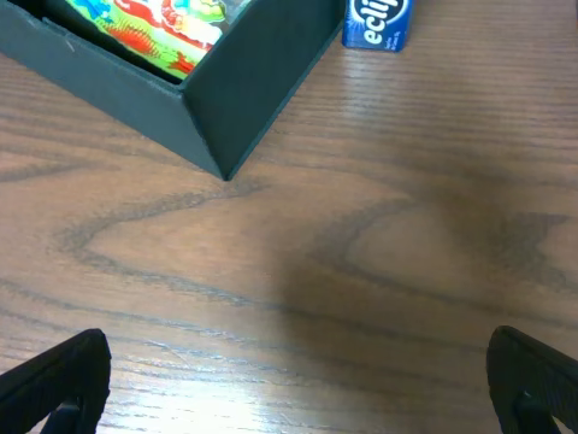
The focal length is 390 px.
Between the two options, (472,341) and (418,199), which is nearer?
(472,341)

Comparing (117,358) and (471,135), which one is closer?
(117,358)

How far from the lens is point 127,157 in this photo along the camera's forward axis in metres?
0.23

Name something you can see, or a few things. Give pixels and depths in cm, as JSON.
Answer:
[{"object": "bare brown wooden table", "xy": [394, 265], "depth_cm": 19.6}]

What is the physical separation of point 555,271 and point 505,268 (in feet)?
0.08

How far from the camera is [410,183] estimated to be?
0.21 meters

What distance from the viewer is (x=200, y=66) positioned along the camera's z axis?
15.1 cm

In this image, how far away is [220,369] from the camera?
0.19 meters

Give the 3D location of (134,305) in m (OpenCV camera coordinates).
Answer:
(-0.079, 0.045, 0.199)

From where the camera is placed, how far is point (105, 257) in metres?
0.21

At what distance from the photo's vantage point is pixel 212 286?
200mm

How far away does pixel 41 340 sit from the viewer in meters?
0.20

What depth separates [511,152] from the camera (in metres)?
0.21

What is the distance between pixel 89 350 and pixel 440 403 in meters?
0.15

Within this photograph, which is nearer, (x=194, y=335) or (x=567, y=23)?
(x=194, y=335)

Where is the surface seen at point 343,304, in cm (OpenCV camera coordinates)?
(2.7, 4.3, 19.2)

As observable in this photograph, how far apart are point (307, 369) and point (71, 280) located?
0.430ft

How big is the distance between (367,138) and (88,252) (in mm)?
166
